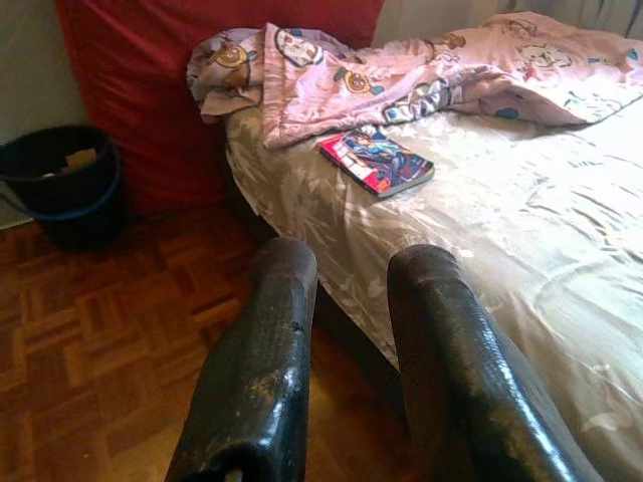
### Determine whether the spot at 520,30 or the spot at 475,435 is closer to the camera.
spot at 475,435

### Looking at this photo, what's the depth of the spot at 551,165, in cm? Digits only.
85.0

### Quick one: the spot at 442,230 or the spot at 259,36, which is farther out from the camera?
spot at 259,36

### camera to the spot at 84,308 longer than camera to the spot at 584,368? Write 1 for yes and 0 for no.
1

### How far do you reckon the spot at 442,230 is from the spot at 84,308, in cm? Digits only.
93.9

